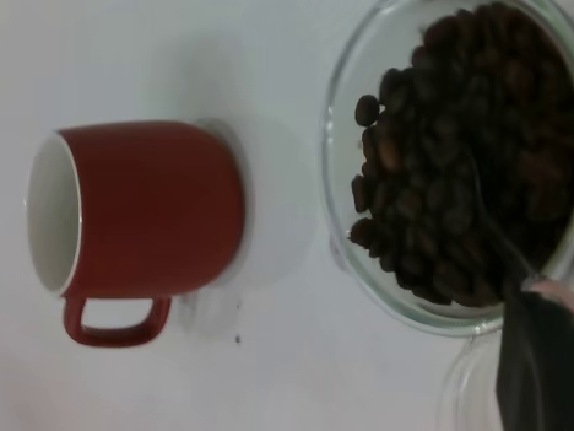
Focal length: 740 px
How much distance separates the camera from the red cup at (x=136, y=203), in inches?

13.7in.

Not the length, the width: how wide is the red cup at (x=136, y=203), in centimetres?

10.9cm.

